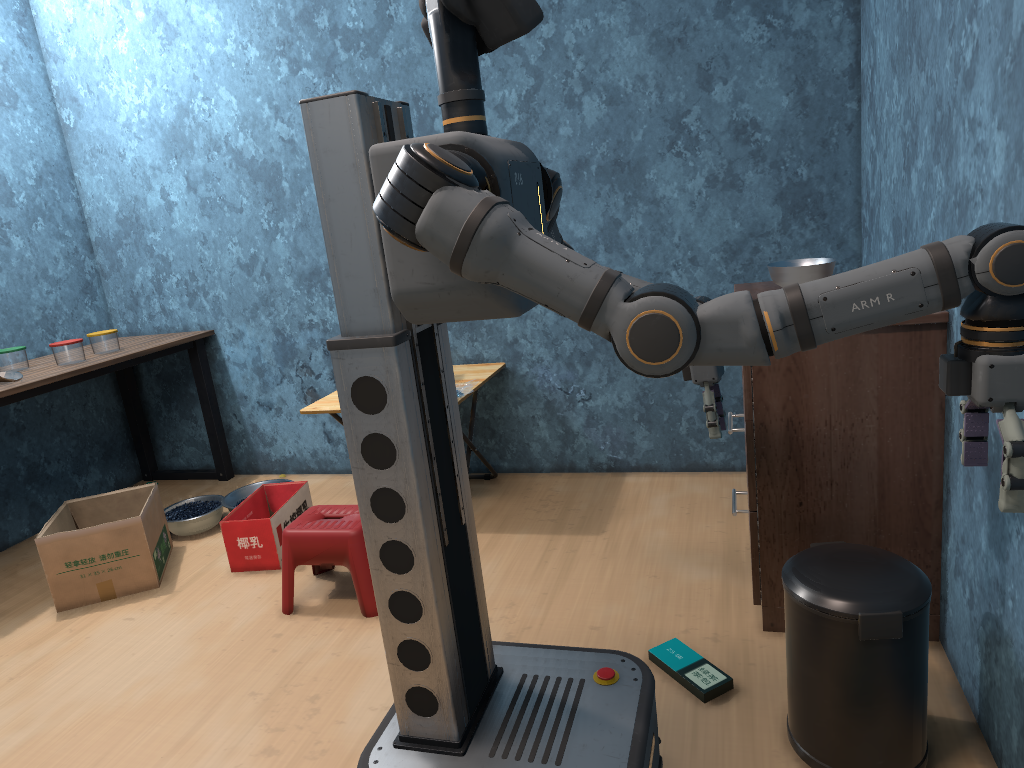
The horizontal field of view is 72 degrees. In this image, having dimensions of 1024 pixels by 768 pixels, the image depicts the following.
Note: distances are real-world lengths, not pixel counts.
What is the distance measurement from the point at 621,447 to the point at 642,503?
33.8cm

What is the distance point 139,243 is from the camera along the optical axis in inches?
129.09

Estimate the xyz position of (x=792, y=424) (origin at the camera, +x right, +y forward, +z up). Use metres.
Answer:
(0.639, 1.620, -0.092)

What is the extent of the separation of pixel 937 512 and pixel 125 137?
11.096 ft

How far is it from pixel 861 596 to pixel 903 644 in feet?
0.346

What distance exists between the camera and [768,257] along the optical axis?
2527mm

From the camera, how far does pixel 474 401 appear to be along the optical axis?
2.820 m

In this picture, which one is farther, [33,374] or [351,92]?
[33,374]

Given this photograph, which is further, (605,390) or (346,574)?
(605,390)

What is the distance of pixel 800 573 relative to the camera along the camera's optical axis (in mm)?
1319

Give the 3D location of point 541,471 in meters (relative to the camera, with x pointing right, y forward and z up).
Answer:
(0.125, 3.004, -0.370)

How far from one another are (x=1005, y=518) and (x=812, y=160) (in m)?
1.566

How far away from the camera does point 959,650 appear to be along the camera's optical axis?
59.29 inches

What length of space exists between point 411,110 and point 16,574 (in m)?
2.297

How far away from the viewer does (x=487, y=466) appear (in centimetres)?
287.2

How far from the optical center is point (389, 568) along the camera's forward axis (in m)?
1.104

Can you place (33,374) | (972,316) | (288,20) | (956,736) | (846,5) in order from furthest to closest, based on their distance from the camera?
1. (288,20)
2. (33,374)
3. (846,5)
4. (956,736)
5. (972,316)

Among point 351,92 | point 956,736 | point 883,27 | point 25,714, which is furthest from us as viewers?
point 883,27

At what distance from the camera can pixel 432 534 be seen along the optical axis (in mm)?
1093

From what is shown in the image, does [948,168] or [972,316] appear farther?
[948,168]

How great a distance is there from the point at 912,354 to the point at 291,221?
7.970 feet

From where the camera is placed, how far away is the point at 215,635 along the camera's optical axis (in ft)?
6.785

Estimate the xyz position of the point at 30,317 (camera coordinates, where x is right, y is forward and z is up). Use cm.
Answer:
(-206.5, 304.8, 28.5)
